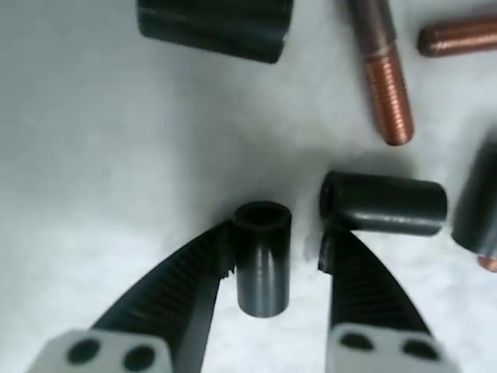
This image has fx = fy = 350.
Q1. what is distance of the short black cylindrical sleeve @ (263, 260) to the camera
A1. 10.3 cm.

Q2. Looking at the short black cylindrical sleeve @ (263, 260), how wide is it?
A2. 1.6 cm.

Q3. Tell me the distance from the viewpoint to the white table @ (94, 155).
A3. 9.7 cm.

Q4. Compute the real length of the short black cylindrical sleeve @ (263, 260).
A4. 3.7 cm.

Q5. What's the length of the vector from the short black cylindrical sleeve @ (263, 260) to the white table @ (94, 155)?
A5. 5.6 cm.

